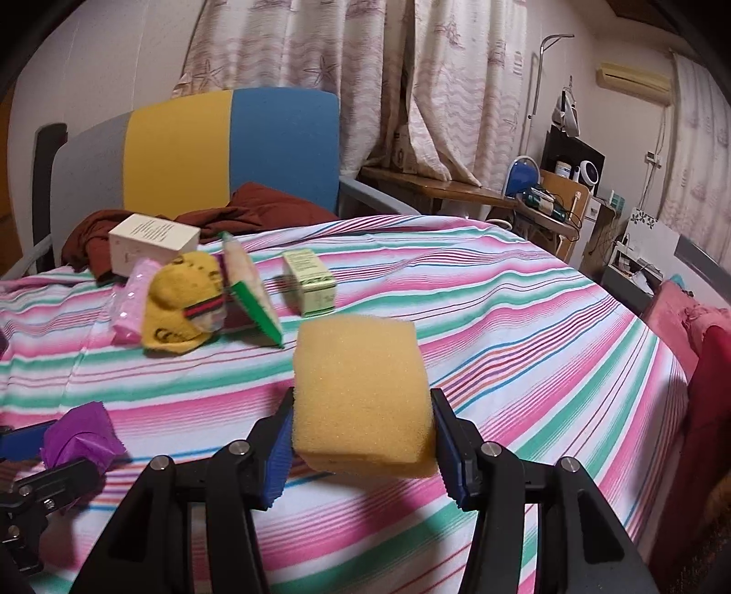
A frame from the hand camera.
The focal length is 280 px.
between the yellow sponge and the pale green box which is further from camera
The pale green box
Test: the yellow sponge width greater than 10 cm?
No
